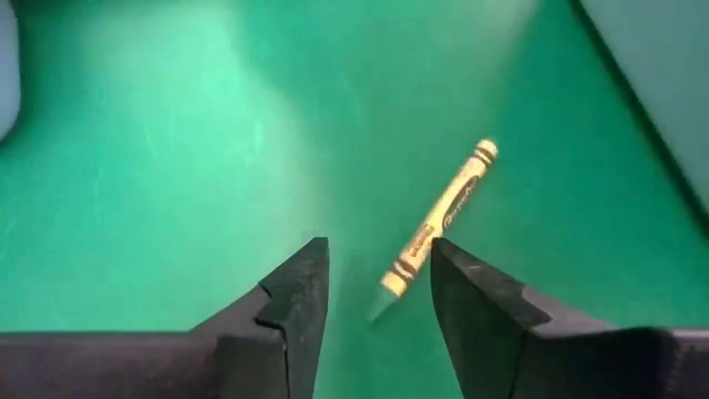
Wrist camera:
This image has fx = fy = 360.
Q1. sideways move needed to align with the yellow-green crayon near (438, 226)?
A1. Right: 2.4 cm

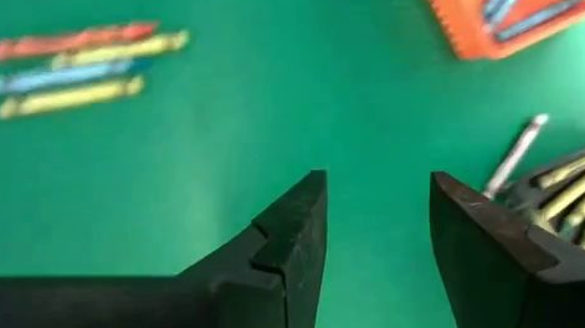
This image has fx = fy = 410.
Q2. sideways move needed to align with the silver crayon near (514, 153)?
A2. Right: 10.7 cm

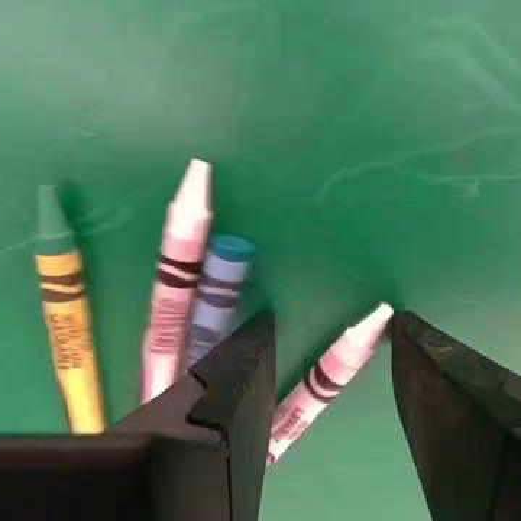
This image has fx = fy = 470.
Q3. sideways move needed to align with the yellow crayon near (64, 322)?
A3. Left: 6.3 cm

